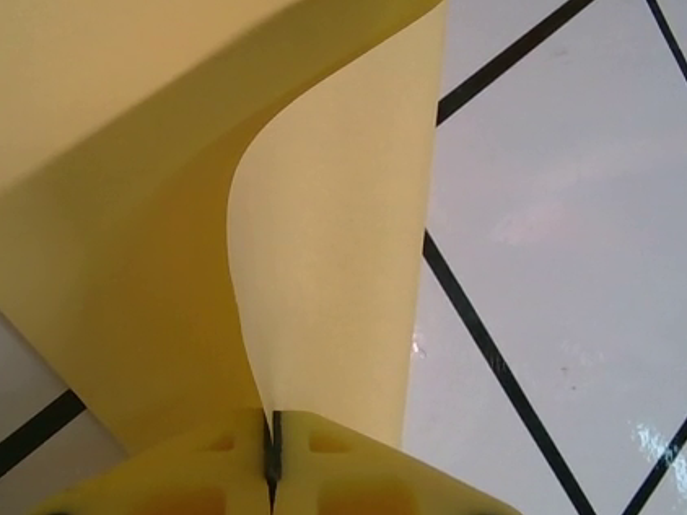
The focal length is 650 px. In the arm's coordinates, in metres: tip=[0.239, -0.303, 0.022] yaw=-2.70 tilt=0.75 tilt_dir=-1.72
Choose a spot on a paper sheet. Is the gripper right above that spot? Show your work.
Paper sheet: at (56, 25)
Where the gripper would land: (235, 427)
Gap right in the image: about -0.032 m
Gap up in the image: about 0.064 m
Image right, in the arm's axes = (cos(yaw), sin(yaw)) = (cos(-2.70), sin(-2.70)) = (-0.904, -0.427)
Image up, in the arm's axes = (-sin(yaw), cos(yaw)) = (0.427, -0.904)
Move = gap right * image right + gap up * image up = -0.032 * (-0.904, -0.427) + 0.064 * (0.427, -0.904) = (0.056, -0.044) m
Target = tip + move = (0.239, -0.303) + (0.056, -0.044) = (0.295, -0.347) m
Length of the move = sqrt(0.056^2 + (-0.044)^2) = 0.071 m
Lined up (within 0.02 m)? 0.071 >= 0.02, so no
